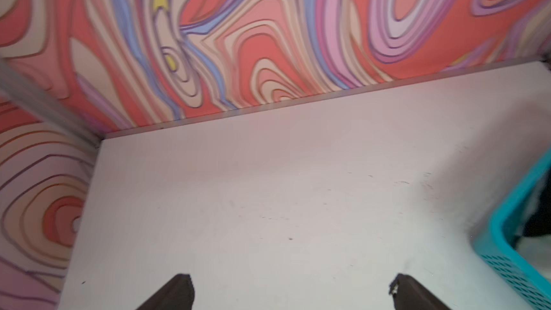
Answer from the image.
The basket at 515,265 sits 335 millimeters from the gripper's fingertips.
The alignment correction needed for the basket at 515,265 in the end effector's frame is 280 millimeters to the right and 136 millimeters down.
